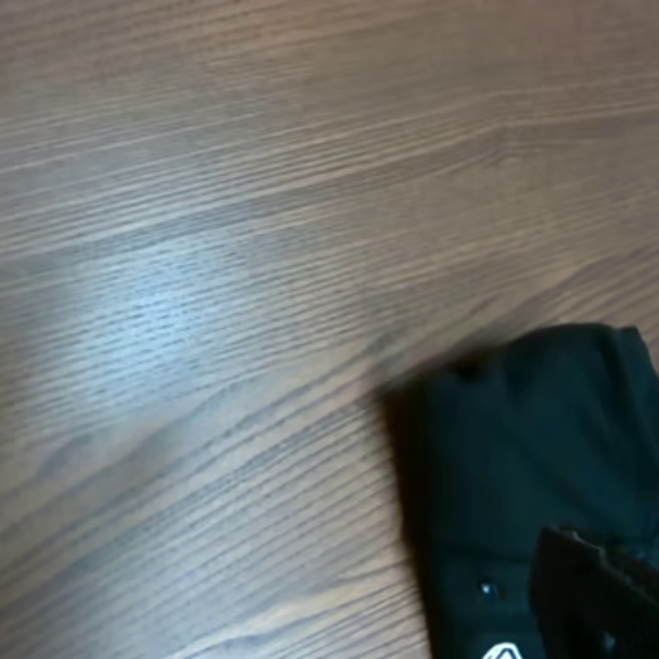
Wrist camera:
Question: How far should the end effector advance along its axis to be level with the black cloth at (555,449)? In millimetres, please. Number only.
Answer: 188

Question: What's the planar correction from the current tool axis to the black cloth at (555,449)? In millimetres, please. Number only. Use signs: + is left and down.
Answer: [-165, 126]

